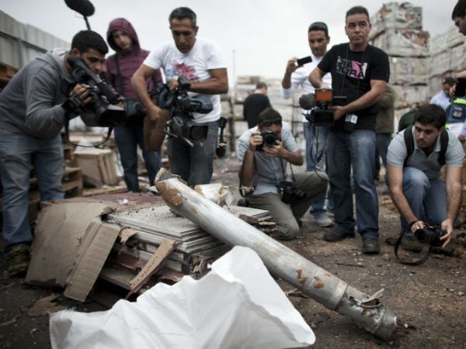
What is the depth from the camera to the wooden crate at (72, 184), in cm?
404.7
